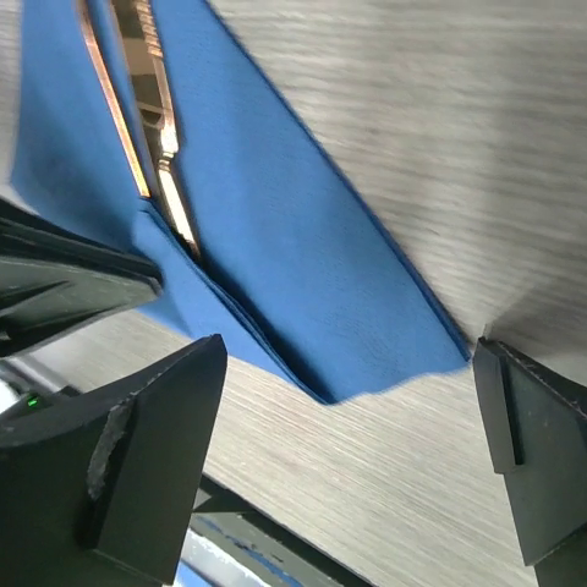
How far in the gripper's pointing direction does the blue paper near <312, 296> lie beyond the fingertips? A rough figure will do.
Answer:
0.03 meters.
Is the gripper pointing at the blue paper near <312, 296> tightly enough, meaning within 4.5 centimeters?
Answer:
Yes.
